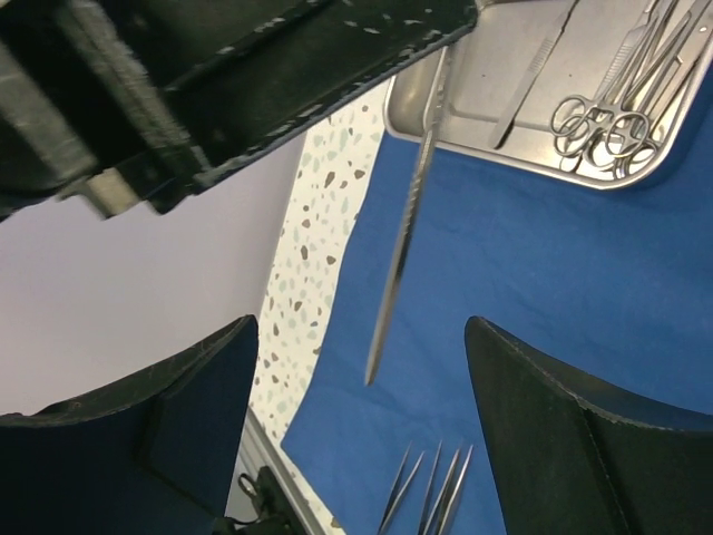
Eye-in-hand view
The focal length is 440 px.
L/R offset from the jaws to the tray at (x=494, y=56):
Right: 10.6 cm
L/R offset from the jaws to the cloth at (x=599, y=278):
Right: 15.3 cm
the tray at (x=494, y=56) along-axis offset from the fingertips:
28.3 cm
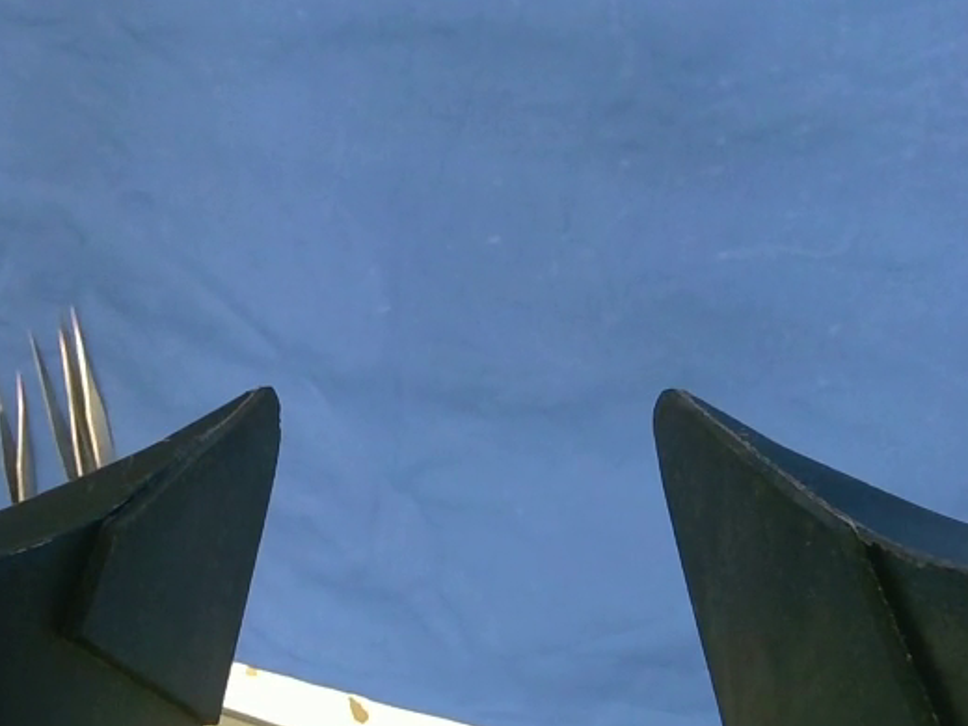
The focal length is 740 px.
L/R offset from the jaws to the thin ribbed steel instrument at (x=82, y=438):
Left: 19.1 cm
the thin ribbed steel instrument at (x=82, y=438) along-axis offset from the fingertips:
10.2 cm
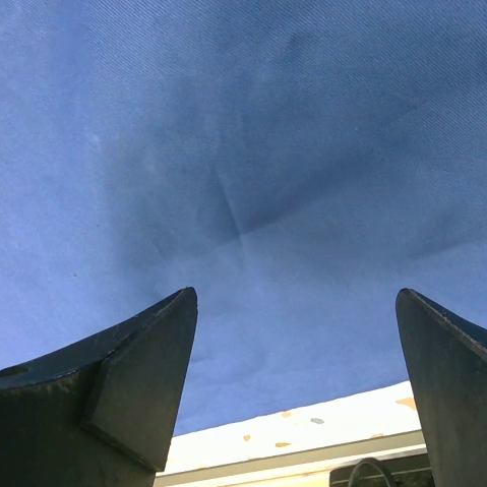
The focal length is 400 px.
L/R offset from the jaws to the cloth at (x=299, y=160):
Right: 0.1 cm
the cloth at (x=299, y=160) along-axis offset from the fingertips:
3.1 cm
